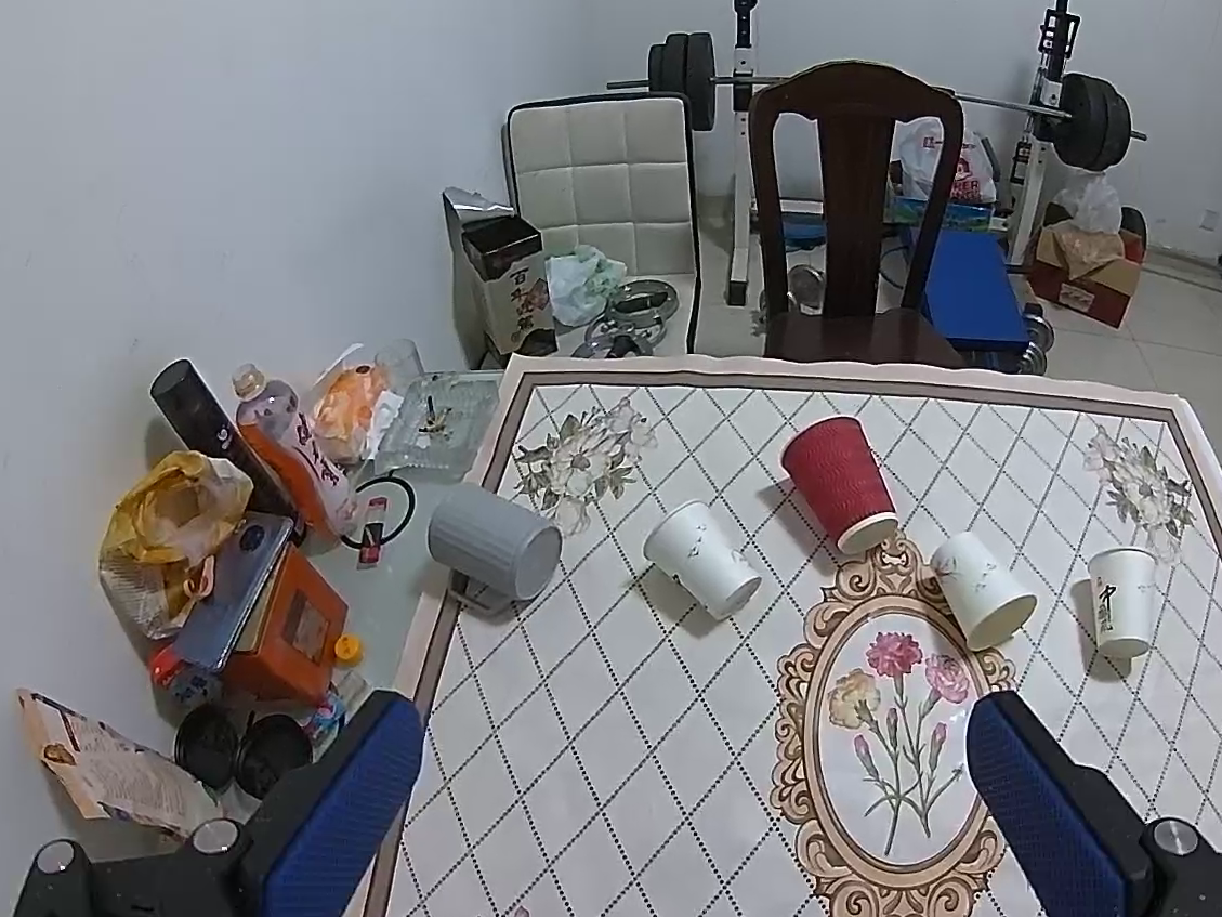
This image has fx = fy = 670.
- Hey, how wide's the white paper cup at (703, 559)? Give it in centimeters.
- My estimate is 5.8 centimeters.
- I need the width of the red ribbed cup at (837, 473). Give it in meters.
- I'd put it at 0.081 meters.
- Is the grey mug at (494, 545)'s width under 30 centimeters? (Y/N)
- Y.
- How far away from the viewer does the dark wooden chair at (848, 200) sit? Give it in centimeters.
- Roughly 118.7 centimeters from the viewpoint.
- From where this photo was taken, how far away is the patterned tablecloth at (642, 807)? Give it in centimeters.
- The patterned tablecloth at (642, 807) sits about 48.5 centimeters away.
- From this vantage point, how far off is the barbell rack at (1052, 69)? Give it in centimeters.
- Roughly 153.8 centimeters.
